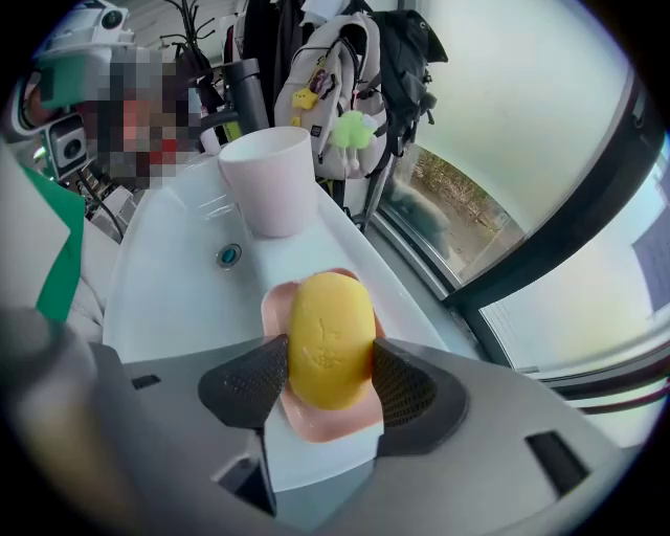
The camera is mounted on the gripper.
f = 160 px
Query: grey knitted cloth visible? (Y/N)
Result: N
Query: From the camera, how far is point <202, 211>?
Result: 348 mm.
Query: Which one is farther, camera-wise: the drain located at <226, 255> or point <272, 309>?
Result: The more distant is the drain located at <226, 255>.
Query: What's the depth of point <423, 254> in this frame?
Result: Point <423, 254> sits about 1043 mm away.
